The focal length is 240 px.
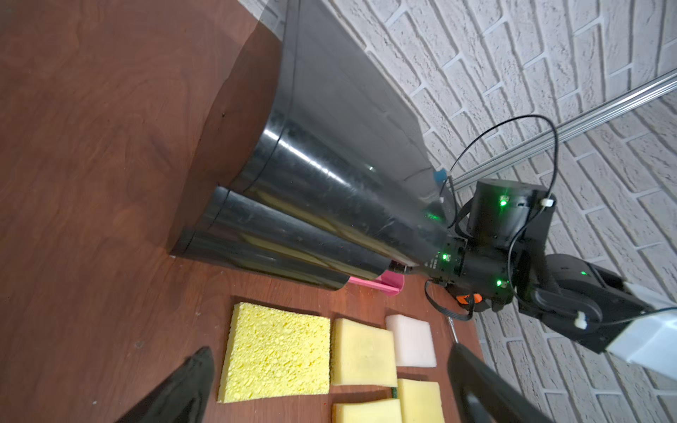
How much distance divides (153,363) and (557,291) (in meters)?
0.380

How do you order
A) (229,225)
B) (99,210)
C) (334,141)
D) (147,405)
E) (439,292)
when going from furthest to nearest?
(439,292), (99,210), (229,225), (334,141), (147,405)

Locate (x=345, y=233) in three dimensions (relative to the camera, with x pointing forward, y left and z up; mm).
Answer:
(176, -9, -11)

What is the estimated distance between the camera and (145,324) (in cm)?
19.0

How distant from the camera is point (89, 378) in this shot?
0.527ft

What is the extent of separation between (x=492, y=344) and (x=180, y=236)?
82.7cm

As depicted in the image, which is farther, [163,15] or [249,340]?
[163,15]

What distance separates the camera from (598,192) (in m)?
0.625

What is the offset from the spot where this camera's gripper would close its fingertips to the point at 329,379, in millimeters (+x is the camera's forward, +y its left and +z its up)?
(192, 5, -131)

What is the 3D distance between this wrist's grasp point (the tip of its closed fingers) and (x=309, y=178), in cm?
8.1

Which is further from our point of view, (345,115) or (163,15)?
(163,15)

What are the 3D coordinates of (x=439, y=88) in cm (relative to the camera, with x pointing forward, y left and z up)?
(62.0, -27.7, 31.8)

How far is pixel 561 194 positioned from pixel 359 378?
30.27 inches

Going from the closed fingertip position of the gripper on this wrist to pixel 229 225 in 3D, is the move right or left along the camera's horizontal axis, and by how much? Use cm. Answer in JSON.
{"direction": "left", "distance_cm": 7.0}

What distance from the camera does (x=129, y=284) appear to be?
0.192 meters

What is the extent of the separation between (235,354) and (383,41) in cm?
61.3

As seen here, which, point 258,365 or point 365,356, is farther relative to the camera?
point 365,356

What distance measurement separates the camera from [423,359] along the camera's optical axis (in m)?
0.391

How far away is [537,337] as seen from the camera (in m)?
0.617

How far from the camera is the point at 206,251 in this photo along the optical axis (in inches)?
7.84

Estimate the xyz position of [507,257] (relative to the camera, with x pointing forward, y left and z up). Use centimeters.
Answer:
(28.1, -20.6, -4.4)

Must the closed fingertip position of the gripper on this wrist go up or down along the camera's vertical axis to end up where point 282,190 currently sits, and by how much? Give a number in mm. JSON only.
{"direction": "up", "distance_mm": 65}

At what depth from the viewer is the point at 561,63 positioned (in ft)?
1.878

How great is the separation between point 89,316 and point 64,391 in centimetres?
4.2

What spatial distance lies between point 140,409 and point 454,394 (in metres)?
0.102

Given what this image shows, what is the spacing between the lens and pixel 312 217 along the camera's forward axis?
155 mm

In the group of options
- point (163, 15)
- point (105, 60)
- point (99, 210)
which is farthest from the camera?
point (163, 15)
